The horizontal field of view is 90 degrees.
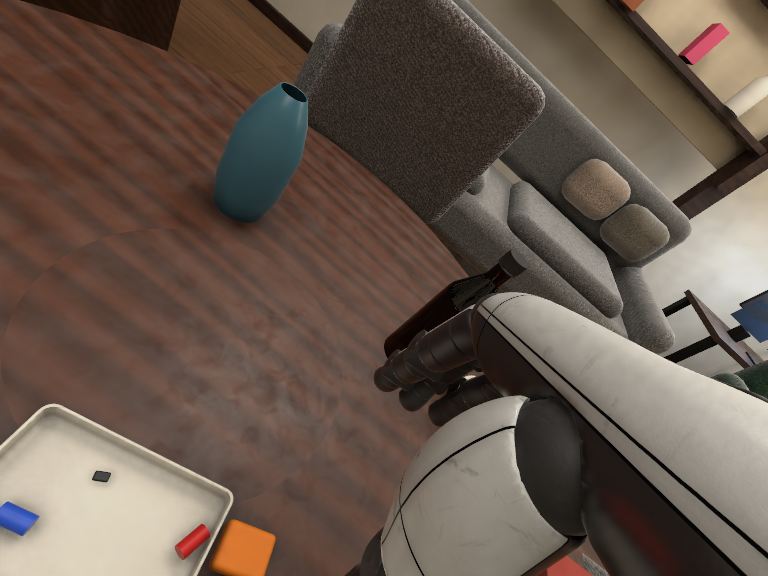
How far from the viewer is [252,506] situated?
0.384 m

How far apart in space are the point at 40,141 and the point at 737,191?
4127 millimetres

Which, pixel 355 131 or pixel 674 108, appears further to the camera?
pixel 674 108

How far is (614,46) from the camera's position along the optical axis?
2489mm

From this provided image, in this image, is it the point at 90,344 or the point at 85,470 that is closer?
the point at 85,470

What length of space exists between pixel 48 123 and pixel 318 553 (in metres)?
0.629

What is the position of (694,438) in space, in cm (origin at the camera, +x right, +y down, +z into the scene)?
(5.6, 2.7, 6.9)

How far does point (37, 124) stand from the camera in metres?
0.496

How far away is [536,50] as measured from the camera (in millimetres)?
2919

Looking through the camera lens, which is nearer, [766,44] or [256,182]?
[256,182]

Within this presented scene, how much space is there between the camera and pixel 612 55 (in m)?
2.516

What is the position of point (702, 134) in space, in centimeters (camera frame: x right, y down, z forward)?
(215.6, -103.9, 259.3)

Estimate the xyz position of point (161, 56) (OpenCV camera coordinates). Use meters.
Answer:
(-0.432, -0.450, 0.745)

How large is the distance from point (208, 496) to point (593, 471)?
388 millimetres

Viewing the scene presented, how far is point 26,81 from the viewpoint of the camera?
52.6cm

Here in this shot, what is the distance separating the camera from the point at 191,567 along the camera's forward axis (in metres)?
0.326

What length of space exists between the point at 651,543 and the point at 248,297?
521mm

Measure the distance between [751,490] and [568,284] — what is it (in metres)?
2.134

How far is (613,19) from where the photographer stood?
2422 mm

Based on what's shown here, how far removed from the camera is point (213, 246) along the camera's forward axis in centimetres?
54.7

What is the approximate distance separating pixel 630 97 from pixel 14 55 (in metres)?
3.536

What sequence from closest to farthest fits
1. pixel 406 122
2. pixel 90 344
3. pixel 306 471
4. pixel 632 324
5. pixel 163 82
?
1. pixel 90 344
2. pixel 306 471
3. pixel 163 82
4. pixel 406 122
5. pixel 632 324

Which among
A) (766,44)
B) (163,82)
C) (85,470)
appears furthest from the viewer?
(766,44)
